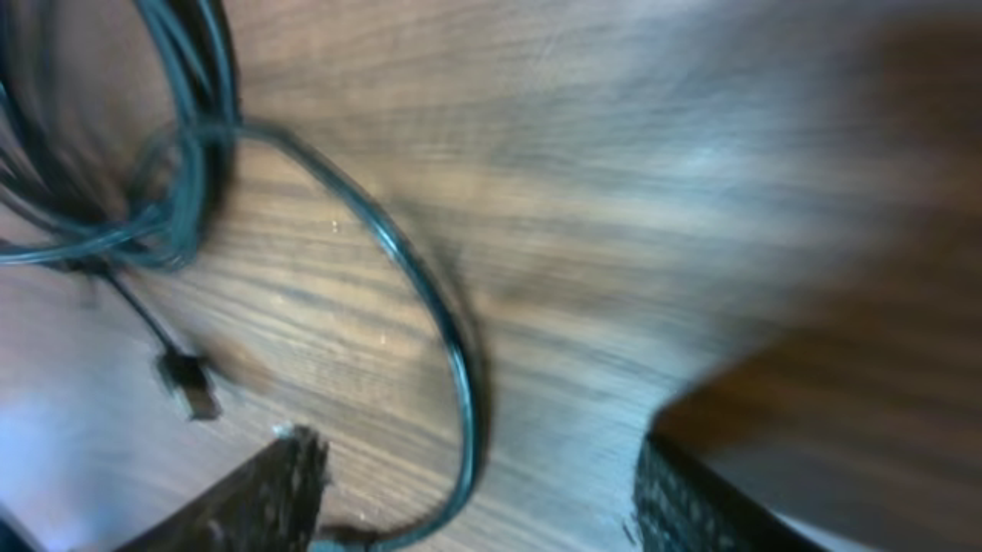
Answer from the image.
Actual length of the black plug near (186,381), please. [cm]
2.4 cm
